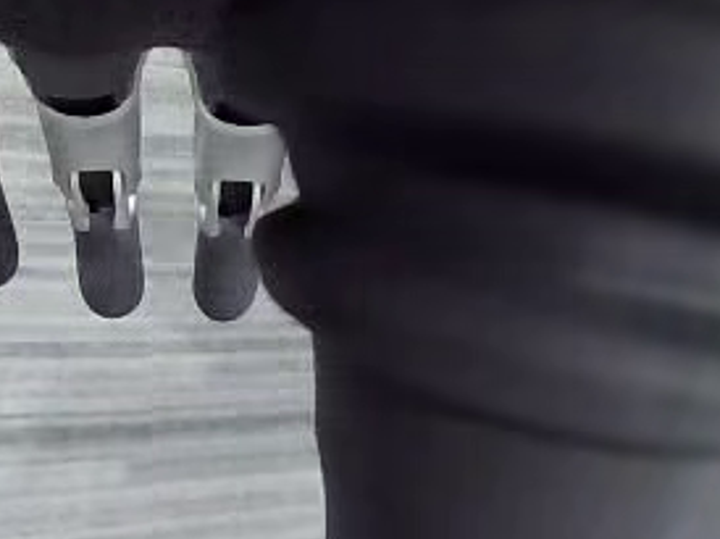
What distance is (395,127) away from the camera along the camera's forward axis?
0.052m

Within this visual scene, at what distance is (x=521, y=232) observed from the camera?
51mm

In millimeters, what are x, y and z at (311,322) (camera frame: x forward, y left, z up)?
(59, 4, -4)

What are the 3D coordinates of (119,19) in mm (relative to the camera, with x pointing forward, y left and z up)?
(83, 24, 25)

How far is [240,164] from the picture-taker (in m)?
0.161

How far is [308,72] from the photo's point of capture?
0.178ft

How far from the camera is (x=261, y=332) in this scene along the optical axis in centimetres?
73.8

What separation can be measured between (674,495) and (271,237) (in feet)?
0.112

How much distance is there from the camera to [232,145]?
159mm

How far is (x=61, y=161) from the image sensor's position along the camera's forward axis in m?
0.163

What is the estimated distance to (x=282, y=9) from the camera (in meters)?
0.055

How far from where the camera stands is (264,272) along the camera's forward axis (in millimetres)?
65

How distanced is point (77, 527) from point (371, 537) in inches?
23.46

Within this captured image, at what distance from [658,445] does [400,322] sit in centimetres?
1.8

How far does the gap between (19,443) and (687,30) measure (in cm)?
62.4

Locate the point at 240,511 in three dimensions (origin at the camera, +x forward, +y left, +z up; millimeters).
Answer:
(660, 103, -210)
